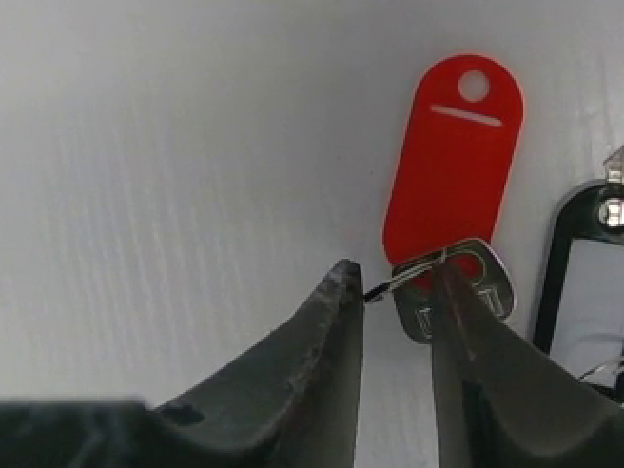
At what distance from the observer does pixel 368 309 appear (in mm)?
160

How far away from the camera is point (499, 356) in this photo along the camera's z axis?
95mm

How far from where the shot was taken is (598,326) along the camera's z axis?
0.144 m

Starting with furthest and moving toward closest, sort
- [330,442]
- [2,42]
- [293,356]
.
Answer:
1. [2,42]
2. [293,356]
3. [330,442]

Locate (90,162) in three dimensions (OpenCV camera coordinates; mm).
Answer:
(-48, -16, 168)

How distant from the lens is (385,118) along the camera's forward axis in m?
0.150

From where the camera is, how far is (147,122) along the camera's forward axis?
0.163m

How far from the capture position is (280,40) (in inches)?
5.96

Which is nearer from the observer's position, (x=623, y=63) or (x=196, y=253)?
(x=623, y=63)

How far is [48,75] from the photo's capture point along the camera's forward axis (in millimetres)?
166

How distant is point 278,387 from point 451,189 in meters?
0.073

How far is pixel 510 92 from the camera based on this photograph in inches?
5.56

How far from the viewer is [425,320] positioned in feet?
0.513

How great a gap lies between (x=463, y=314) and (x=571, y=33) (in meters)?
0.063

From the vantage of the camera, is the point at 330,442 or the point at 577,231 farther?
the point at 577,231

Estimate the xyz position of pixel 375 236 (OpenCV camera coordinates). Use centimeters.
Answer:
(1.4, 0.1, 15.6)

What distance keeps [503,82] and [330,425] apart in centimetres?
9.0

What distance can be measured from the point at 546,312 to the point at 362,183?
0.151 feet

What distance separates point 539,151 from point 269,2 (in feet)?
0.205

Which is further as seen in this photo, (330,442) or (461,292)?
(461,292)

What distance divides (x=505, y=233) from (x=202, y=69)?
0.071 meters

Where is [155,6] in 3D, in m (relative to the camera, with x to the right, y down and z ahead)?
(-0.032, -0.047, 0.156)

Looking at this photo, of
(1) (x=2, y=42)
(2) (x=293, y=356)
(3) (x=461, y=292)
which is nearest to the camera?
(2) (x=293, y=356)
